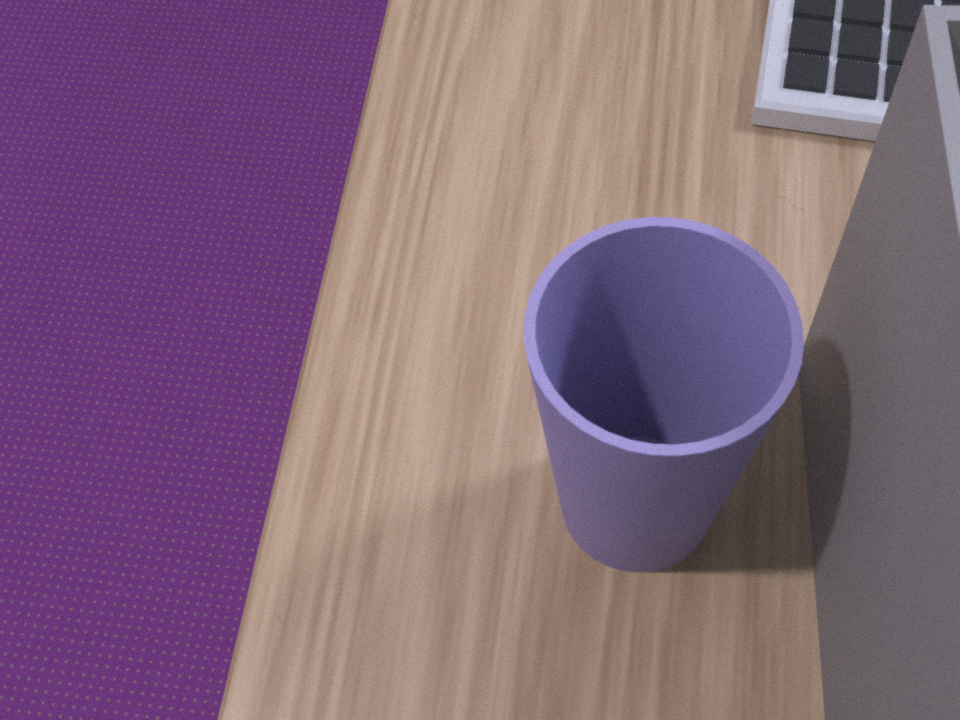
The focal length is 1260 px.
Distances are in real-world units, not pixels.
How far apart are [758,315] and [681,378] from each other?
5.5 cm

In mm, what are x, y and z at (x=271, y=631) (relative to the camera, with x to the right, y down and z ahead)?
(-67, 87, 404)

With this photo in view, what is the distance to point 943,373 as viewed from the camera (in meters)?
0.272

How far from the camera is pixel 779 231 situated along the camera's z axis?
0.472m

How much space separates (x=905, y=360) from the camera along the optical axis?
0.303 meters

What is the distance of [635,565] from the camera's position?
400 mm

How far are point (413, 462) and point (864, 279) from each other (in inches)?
6.45

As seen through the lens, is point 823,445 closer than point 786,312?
No

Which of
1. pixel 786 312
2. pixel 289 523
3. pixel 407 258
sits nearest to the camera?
pixel 786 312

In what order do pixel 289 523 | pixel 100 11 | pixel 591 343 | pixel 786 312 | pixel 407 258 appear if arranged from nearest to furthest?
1. pixel 786 312
2. pixel 591 343
3. pixel 289 523
4. pixel 407 258
5. pixel 100 11

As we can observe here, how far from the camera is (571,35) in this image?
0.525 metres

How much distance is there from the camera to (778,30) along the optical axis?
19.79 inches

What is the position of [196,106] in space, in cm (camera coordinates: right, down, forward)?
(-34.0, -30.4, 151.3)

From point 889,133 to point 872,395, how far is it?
2.69 inches

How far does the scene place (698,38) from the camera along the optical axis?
521 millimetres

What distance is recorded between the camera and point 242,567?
3.997 feet

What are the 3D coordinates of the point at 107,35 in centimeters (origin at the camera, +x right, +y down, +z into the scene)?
(-46.6, -40.6, 157.7)

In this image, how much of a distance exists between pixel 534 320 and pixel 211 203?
116.9 cm

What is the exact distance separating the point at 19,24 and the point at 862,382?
1488 mm

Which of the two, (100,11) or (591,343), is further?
(100,11)

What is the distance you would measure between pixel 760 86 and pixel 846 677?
0.238 m

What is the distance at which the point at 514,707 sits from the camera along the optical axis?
38.8 centimetres
